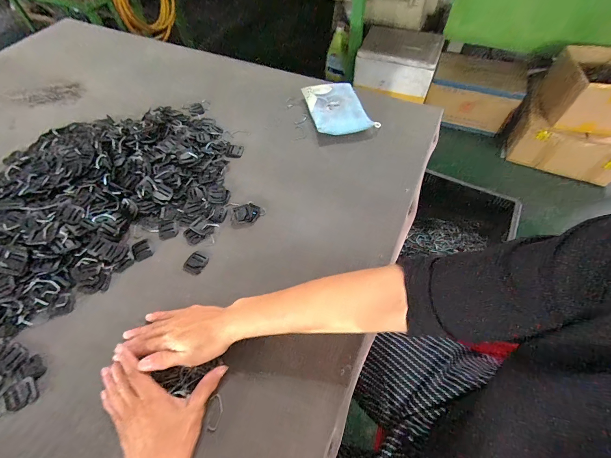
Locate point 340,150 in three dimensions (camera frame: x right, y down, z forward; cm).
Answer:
(7.2, -16.3, 60.0)

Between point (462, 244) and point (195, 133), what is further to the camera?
point (462, 244)

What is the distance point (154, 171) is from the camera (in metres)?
0.524

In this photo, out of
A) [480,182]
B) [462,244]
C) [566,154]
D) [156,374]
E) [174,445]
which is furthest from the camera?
[480,182]

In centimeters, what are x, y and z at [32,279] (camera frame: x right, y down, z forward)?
(-39.9, 7.4, 42.5)

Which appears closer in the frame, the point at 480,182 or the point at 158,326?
the point at 158,326

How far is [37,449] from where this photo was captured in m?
0.331

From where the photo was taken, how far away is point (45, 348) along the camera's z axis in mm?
389

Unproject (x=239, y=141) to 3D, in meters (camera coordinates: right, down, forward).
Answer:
(-0.140, -0.184, 0.613)

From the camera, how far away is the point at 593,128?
1.253 metres

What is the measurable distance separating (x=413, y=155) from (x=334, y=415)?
0.495 meters

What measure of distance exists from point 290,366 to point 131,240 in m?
0.325

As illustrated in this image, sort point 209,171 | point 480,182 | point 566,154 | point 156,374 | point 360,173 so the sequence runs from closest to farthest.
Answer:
1. point 156,374
2. point 209,171
3. point 360,173
4. point 566,154
5. point 480,182

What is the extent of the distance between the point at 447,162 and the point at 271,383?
4.756 ft

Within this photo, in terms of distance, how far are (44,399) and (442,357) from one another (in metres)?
0.555

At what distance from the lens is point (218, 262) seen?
46.1 centimetres

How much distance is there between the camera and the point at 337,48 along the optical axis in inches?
67.56

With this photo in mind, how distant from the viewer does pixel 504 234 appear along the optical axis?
29.17 inches

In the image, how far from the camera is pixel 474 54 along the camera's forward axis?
55.36 inches

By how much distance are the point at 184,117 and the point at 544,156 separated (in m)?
1.465

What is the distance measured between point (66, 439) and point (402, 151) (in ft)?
2.257

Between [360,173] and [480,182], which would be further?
[480,182]

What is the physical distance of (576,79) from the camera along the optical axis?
1.123 meters
